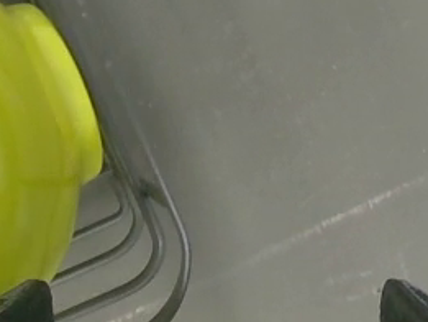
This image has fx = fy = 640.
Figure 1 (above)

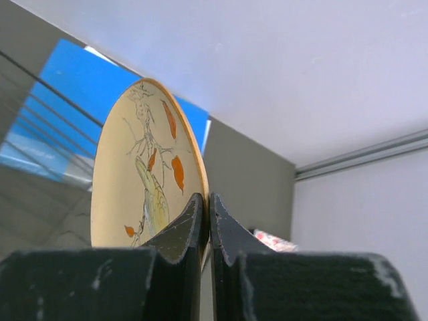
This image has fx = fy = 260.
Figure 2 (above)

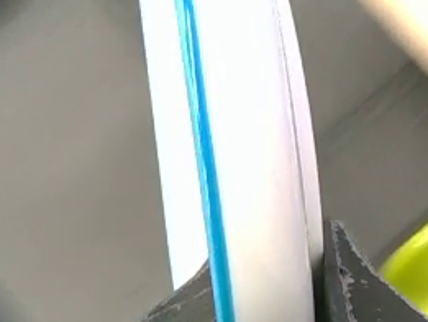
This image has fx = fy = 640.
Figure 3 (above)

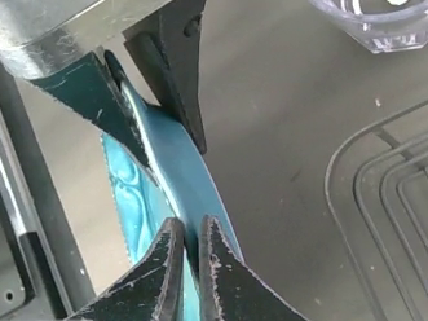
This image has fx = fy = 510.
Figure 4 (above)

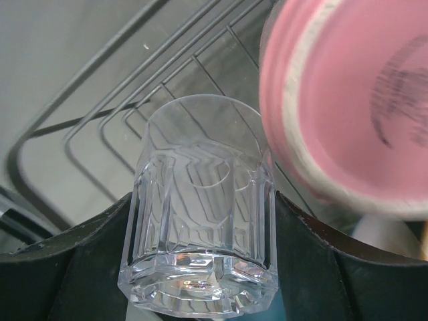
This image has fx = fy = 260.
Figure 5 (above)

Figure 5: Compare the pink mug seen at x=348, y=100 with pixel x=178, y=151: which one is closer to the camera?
Should be the pink mug seen at x=348, y=100.
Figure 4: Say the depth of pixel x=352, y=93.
Somewhere near 29.6cm.
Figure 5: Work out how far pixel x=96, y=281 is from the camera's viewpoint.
8.4cm.
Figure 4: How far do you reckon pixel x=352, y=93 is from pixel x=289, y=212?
I'd say 7.9cm.
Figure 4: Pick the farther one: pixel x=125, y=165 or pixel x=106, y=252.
That's pixel x=106, y=252.
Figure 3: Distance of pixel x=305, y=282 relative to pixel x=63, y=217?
Somewhere around 41.0cm.
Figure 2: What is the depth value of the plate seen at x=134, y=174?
Close to 20.2cm.
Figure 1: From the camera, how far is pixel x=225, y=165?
I'd say 25.5cm.
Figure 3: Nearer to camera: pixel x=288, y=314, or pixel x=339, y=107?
Pixel x=288, y=314 is closest.
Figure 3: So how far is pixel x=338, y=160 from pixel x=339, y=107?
About 4.4cm.
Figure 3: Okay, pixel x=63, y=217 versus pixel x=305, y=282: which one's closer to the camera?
That would be pixel x=305, y=282.
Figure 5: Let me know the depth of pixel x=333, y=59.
6.5cm from the camera.
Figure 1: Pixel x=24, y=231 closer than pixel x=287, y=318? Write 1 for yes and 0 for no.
1
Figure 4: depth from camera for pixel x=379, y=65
29.1cm from the camera.
